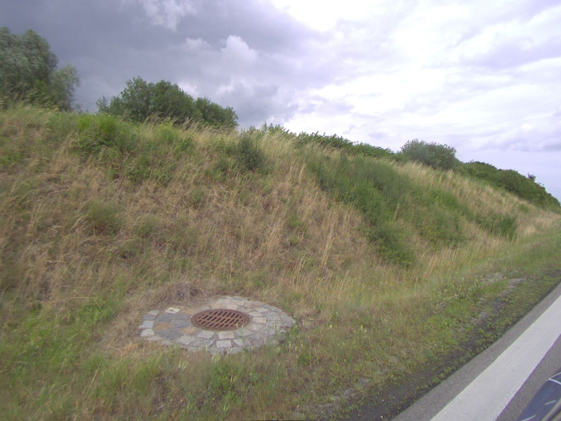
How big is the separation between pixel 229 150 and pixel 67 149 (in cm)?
485

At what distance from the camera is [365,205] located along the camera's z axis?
12299mm

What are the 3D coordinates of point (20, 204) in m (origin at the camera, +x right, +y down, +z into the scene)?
(-4.28, -0.10, 5.73)

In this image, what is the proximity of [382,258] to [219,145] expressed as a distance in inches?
236

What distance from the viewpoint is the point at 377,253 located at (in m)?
10.2

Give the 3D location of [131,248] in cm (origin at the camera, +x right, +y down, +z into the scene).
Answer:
(-254, 63, 595)

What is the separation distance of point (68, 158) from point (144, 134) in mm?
2530

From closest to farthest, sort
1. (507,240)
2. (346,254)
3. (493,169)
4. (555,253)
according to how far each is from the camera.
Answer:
(346,254)
(555,253)
(507,240)
(493,169)

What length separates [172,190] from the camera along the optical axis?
26.6 ft

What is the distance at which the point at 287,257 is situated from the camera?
7.99 meters

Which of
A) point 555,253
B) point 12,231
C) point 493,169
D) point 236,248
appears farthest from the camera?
point 493,169

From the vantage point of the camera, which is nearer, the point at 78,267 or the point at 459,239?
the point at 78,267

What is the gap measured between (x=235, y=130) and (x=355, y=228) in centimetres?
576

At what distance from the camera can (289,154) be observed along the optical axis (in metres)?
12.8

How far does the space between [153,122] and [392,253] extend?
7.79m

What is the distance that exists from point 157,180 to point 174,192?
46 cm

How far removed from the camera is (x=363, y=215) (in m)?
11.9

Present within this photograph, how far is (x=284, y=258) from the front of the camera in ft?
25.5

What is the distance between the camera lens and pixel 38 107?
27.9 feet

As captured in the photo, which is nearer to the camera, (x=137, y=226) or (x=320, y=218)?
(x=137, y=226)

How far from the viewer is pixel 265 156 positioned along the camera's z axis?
441 inches

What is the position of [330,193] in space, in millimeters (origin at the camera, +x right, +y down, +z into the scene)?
(1705, -561, 11969)

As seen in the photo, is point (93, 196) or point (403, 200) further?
point (403, 200)
